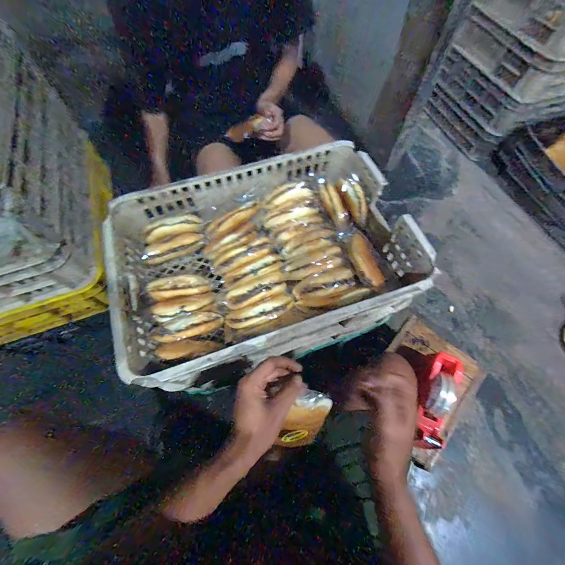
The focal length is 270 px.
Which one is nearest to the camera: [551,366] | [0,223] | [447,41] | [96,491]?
[0,223]

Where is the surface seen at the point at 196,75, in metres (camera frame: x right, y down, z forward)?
(-0.235, -0.568, 0.745)

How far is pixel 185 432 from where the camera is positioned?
772 millimetres

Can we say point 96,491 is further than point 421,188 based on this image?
No

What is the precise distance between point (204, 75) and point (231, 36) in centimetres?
11.4

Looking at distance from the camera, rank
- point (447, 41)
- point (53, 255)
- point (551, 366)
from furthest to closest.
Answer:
point (447, 41) → point (551, 366) → point (53, 255)

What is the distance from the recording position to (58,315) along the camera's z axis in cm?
70.0

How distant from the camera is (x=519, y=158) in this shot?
41.13 inches

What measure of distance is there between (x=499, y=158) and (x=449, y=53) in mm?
455

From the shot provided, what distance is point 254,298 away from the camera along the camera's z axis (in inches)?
21.95

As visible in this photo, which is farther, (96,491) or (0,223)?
(96,491)

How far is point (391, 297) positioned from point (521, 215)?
957 millimetres

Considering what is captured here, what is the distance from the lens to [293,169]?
680 mm

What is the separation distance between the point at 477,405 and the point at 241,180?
34.66 inches

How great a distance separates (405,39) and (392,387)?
3.505 ft

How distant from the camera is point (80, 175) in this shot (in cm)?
71.9

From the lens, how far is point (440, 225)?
3.554 ft

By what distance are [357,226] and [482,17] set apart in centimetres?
98.4

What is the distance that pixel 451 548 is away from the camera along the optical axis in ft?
2.183

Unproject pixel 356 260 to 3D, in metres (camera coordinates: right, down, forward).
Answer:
(0.166, -0.049, 0.607)

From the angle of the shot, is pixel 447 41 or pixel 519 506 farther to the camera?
pixel 447 41

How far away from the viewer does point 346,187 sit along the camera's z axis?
26.51 inches

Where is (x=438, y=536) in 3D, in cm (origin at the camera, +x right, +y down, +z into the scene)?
(38.9, 63.2, 67.5)
